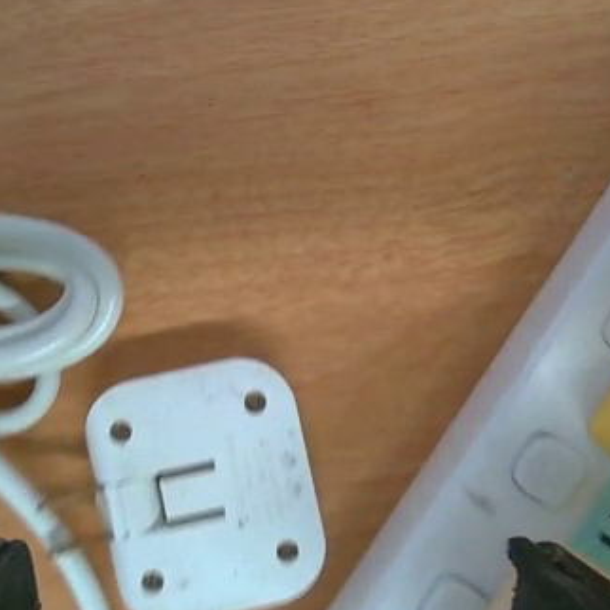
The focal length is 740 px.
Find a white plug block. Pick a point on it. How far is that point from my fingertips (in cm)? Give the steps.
Where the fingertips would meet: pixel (268, 582), depth ≈ 9.5 cm
White plug block: pixel (196, 449), depth ≈ 19.3 cm
Ahead = object depth - fingertip depth = 19.3 - 9.5 = 9.8 cm
Right of the fingertips ≈ -1.8 cm
Down from the fingertips ≈ 0.0 cm
Total distance = √(ahead² + right² + down²) = √(9.8² + (-1.8)² + 0.0²) = 10.0 cm
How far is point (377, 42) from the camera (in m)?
0.216
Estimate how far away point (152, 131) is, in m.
0.213
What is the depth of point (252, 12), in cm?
21.5
